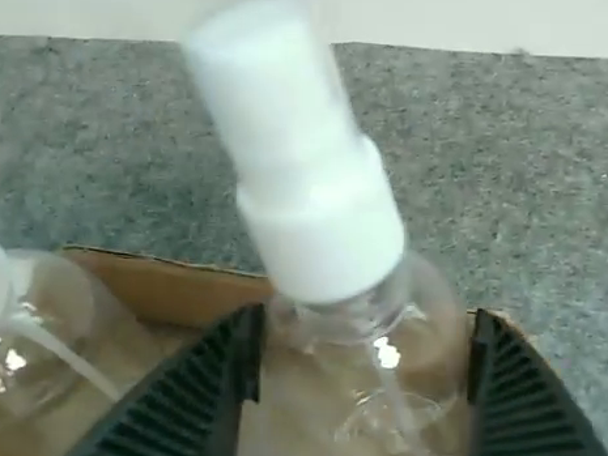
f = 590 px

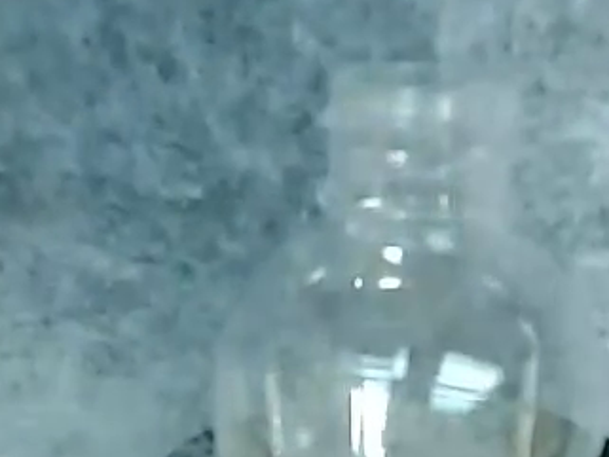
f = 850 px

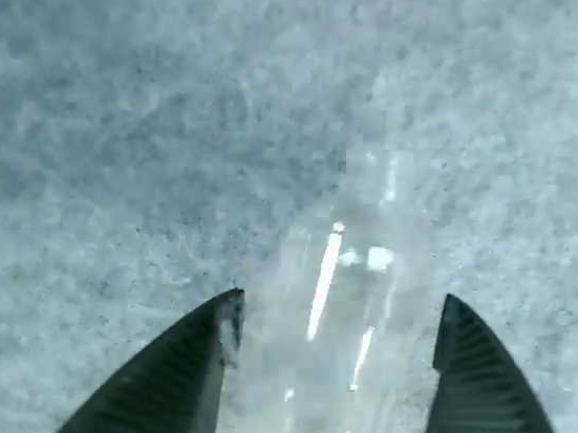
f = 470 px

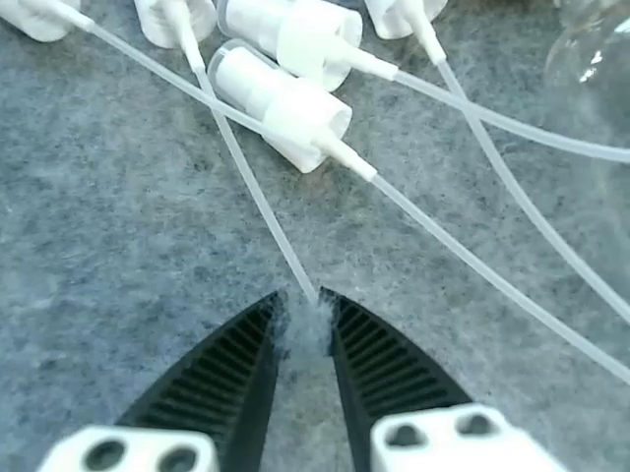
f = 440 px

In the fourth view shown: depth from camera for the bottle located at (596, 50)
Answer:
Approx. 13.7 cm
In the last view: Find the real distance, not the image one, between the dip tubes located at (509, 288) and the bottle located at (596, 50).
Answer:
Approx. 7.9 cm
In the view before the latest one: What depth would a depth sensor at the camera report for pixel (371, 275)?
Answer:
Approx. 15.1 cm
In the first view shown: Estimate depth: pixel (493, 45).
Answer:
Approx. 26.0 cm
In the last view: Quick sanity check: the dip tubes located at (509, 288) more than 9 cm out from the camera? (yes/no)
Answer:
Yes
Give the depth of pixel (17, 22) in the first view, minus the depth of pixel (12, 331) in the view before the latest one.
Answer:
15.7 cm
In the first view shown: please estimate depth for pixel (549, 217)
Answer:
Approx. 21.7 cm
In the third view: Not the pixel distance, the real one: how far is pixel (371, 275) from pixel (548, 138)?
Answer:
Approx. 6.6 cm
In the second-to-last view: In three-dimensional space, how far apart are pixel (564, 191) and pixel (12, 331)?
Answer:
Approx. 18.0 cm
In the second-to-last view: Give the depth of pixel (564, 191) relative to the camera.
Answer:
Approx. 14.4 cm
